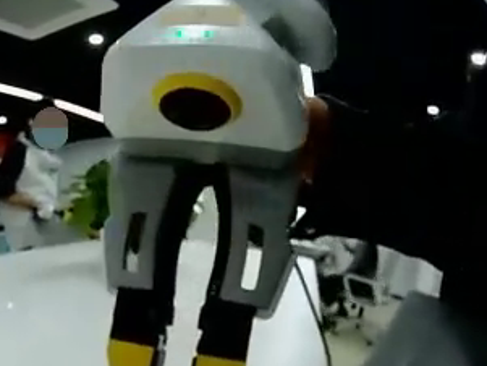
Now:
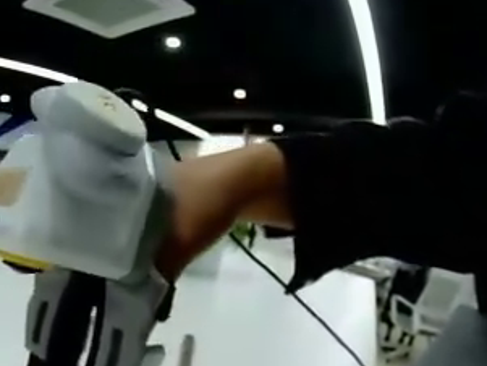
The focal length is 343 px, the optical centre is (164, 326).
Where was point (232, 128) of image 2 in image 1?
hidden
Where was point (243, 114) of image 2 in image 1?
hidden
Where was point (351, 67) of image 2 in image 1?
hidden
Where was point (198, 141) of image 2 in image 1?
hidden
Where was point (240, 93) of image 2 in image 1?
hidden
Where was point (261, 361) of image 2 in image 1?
out of view
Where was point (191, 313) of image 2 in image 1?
hidden
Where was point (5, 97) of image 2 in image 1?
out of view
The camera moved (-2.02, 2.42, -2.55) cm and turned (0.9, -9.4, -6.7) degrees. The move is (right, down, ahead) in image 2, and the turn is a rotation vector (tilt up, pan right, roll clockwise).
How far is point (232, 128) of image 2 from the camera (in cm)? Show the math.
Same point in image 1: hidden, so can't triangulate
Depth ~ 442.6 cm
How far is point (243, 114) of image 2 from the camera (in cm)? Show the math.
Same point in image 1: hidden, so can't triangulate
Depth ~ 394.3 cm
